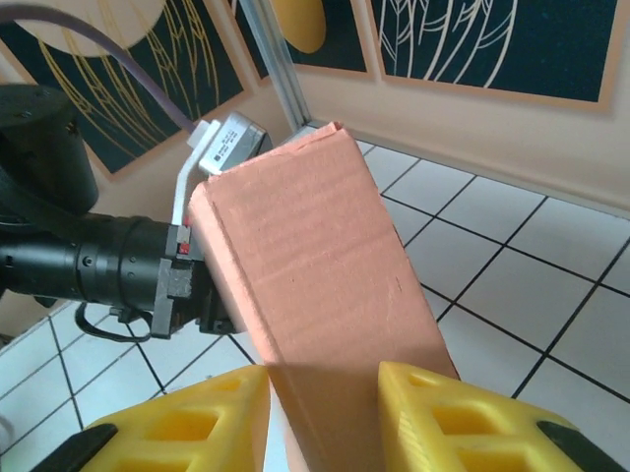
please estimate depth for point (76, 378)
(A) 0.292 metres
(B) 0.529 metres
B
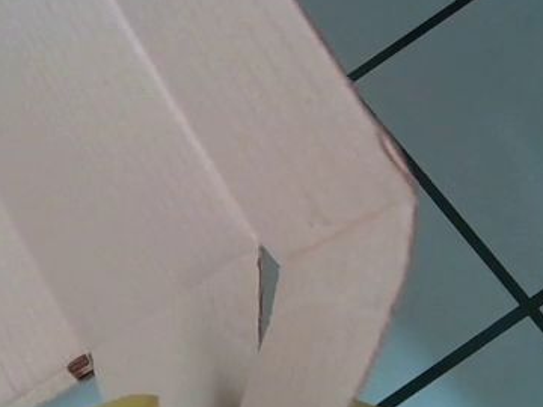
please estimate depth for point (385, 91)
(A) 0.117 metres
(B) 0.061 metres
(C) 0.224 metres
C
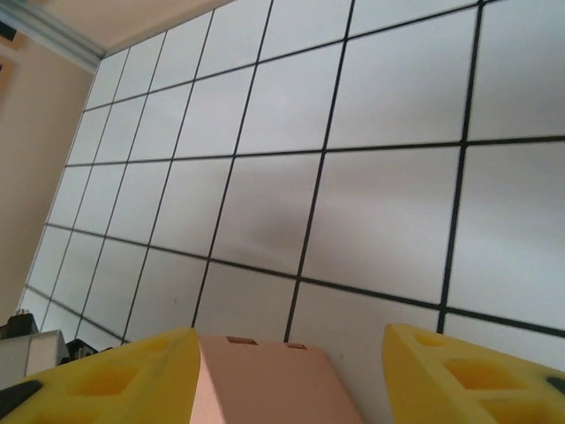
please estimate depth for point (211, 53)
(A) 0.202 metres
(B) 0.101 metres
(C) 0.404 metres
C
